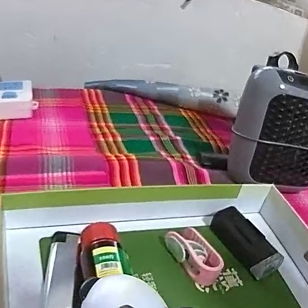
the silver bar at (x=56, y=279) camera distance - 8 inches.
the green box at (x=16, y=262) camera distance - 9 inches.
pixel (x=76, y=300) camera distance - 8 inches.
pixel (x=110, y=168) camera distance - 13 inches.
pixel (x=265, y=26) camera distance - 28 inches.
